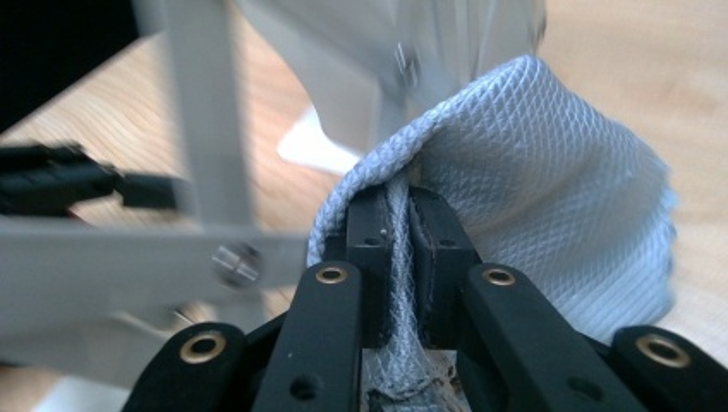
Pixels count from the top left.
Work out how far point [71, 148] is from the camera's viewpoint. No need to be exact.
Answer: 20 cm
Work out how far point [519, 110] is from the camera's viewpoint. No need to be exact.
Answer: 9 cm
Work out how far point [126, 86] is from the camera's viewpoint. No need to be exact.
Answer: 37 cm
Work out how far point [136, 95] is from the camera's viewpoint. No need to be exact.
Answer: 35 cm
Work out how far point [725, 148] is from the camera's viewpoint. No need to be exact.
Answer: 16 cm
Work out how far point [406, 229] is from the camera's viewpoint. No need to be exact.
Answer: 9 cm
